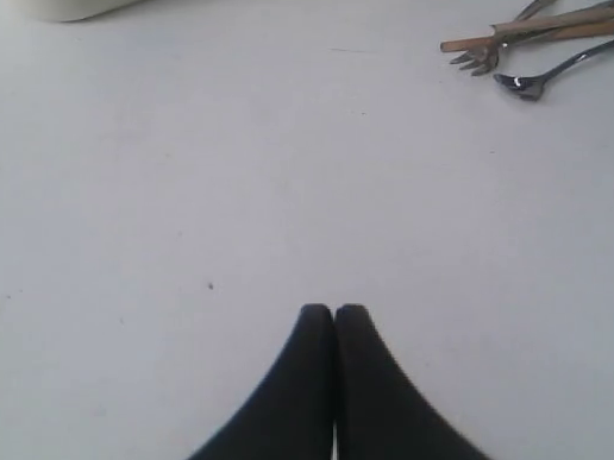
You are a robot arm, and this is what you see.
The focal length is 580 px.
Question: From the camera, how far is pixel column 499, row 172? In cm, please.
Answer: 33.1

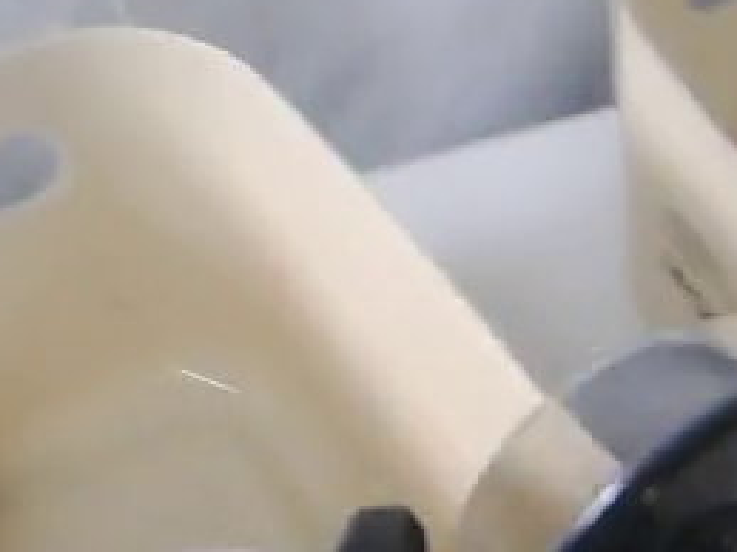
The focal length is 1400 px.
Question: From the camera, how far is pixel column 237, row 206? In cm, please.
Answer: 41.8

